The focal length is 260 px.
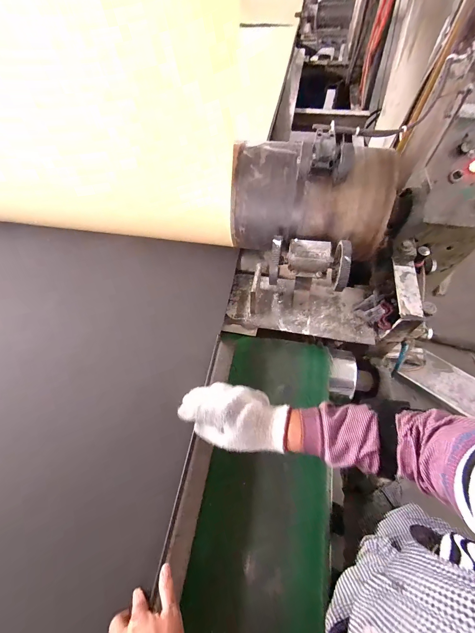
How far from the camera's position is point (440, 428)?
297 mm

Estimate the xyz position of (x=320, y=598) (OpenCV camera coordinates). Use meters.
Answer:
(0.125, 0.425, 0.399)

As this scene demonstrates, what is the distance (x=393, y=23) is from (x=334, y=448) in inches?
75.60

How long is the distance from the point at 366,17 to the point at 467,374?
181.3 centimetres

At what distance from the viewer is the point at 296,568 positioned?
42.1 centimetres

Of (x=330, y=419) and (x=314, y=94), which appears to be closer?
(x=330, y=419)

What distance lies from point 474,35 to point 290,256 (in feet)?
1.60

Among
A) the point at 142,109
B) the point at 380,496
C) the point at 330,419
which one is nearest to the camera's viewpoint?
the point at 330,419

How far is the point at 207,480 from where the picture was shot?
0.48 metres

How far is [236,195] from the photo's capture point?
1.812 feet

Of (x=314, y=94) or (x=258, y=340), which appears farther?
(x=314, y=94)

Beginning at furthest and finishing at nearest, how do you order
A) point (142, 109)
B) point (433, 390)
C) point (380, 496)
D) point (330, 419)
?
1. point (433, 390)
2. point (142, 109)
3. point (380, 496)
4. point (330, 419)

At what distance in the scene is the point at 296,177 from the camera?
20.94 inches

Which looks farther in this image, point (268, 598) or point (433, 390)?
point (433, 390)

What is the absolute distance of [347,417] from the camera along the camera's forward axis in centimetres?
35.2

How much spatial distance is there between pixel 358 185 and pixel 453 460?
46.7 cm

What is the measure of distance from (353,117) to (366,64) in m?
0.45

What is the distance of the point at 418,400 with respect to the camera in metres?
1.20

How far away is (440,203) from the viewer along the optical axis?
28.45 inches

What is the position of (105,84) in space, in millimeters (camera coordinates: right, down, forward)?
(-485, -853, 975)

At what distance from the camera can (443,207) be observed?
2.360 feet

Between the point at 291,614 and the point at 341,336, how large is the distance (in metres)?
0.48

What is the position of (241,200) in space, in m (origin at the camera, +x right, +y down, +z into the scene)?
(0.008, -0.243, 0.553)
